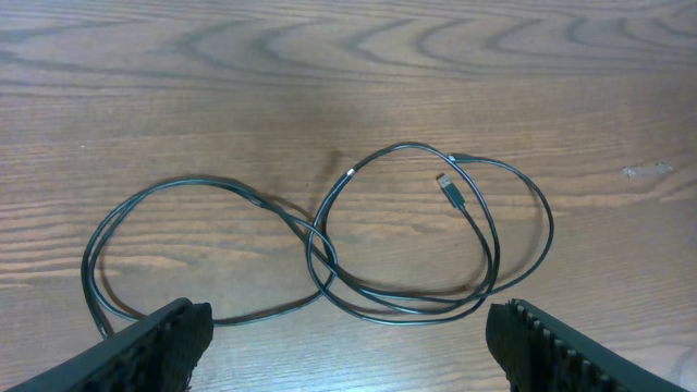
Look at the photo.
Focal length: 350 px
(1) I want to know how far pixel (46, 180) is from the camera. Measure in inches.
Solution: 13.7 in
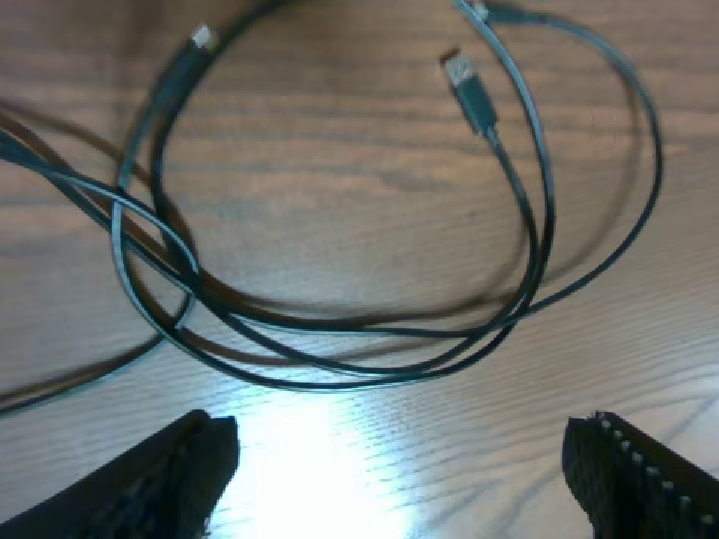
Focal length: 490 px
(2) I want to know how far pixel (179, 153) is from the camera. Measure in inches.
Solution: 8.6 in
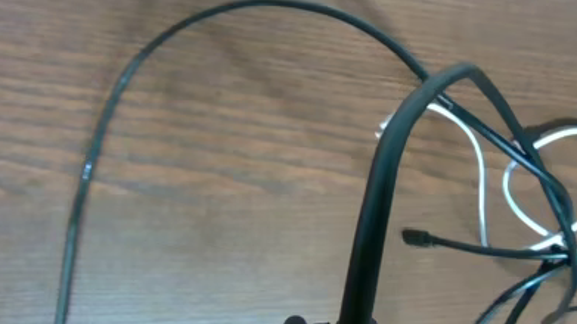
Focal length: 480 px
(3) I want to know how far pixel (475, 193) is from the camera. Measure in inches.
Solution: 15.2 in
